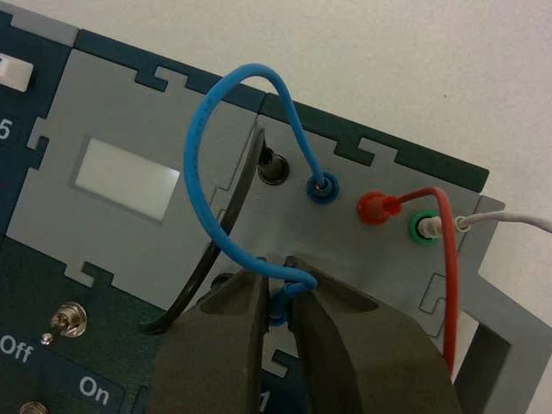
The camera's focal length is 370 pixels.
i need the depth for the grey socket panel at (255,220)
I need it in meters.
0.164 m
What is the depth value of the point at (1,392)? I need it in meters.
0.175 m
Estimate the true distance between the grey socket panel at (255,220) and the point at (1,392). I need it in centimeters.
15.6 cm
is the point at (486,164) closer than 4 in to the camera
no
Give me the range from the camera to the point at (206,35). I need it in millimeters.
256 mm
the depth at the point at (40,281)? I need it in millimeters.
174 mm
